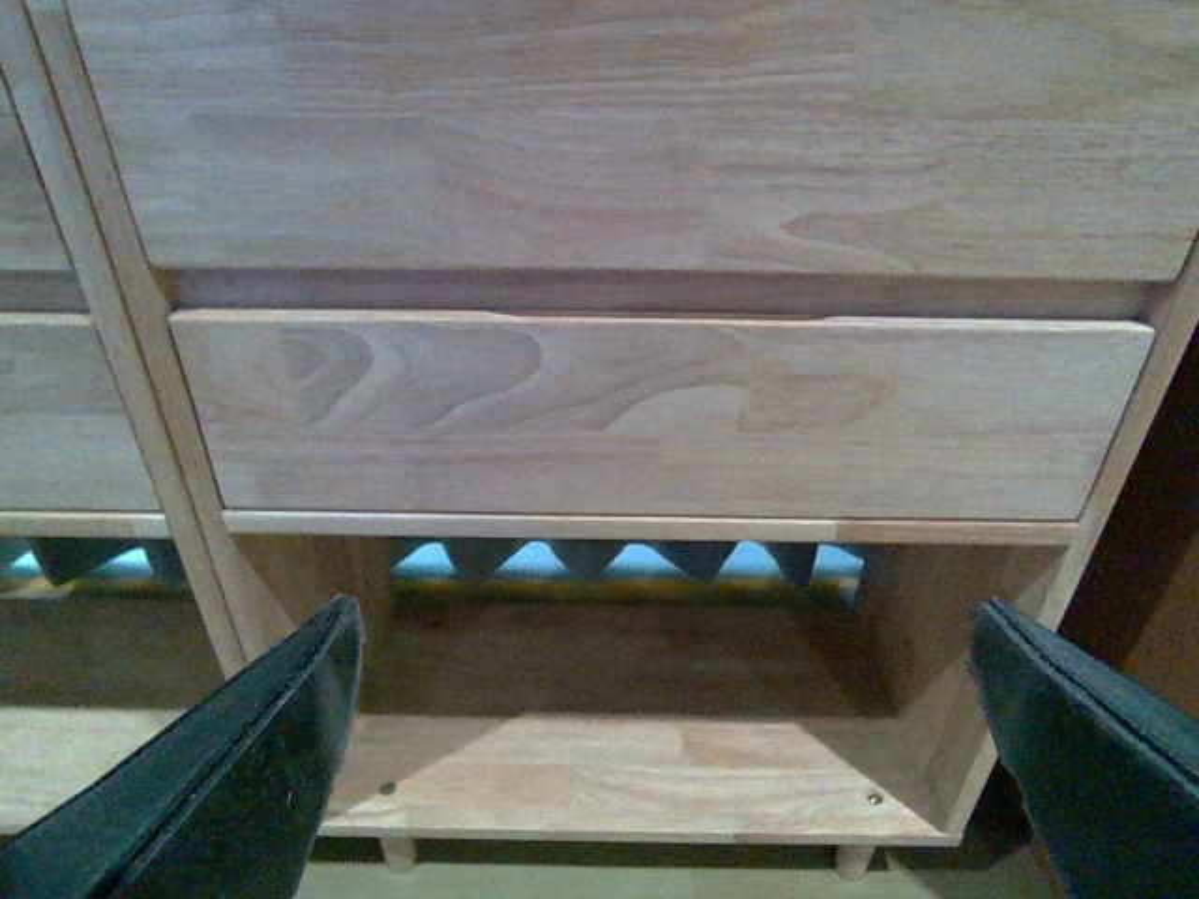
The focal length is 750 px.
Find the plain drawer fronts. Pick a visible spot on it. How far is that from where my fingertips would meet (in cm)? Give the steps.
Where the fingertips would meet: at (658, 626), depth ≈ 10.0 cm
Plain drawer fronts: at (637, 414), depth ≈ 44.3 cm
Forward = object depth - fingertip depth = 44.3 - 10.0 = 34.3 cm
Right of the fingertips ≈ 1.5 cm
Down from the fingertips ≈ -4.8 cm
Distance = √(forward² + right² + down²) = √(34.3² + 1.5² + (-4.8)²) = 34.7 cm
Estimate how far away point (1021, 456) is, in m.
0.455
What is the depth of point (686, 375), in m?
0.429
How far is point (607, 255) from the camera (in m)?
0.392
